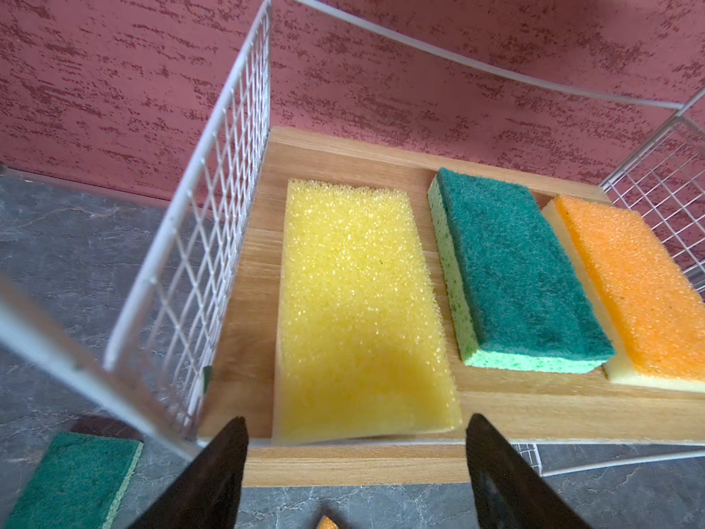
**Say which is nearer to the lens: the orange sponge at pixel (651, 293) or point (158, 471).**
Should be the orange sponge at pixel (651, 293).

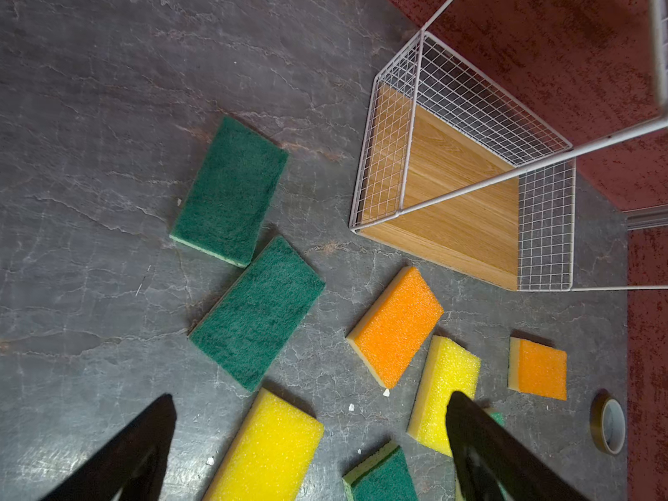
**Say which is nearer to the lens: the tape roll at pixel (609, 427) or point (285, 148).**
Should be point (285, 148).

